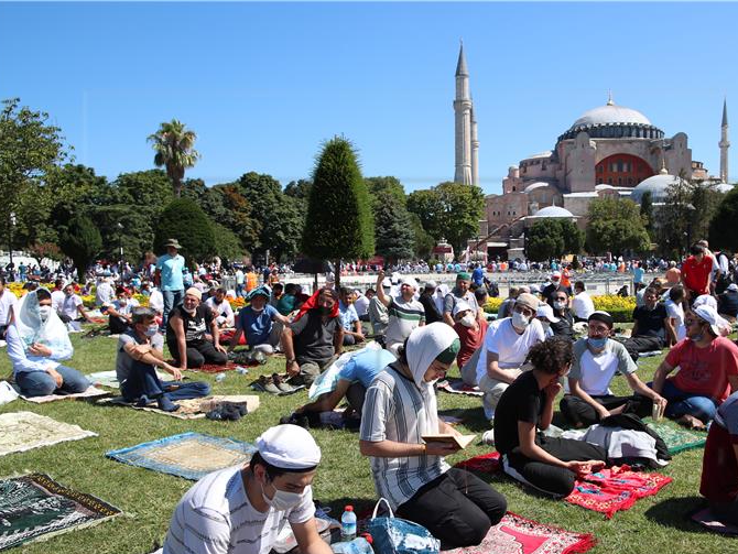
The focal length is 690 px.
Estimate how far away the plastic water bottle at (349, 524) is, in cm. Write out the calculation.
Edge pixels: (349, 504), (348, 540)
Real span ≈ 19.0 cm
Span in the image = √((349 − 348)² + (540 − 504)²) = 36 px
Distance from the camera = focal length × real span ÷ span in the image = 690 × 19.0 ÷ 36 = 364.2 cm
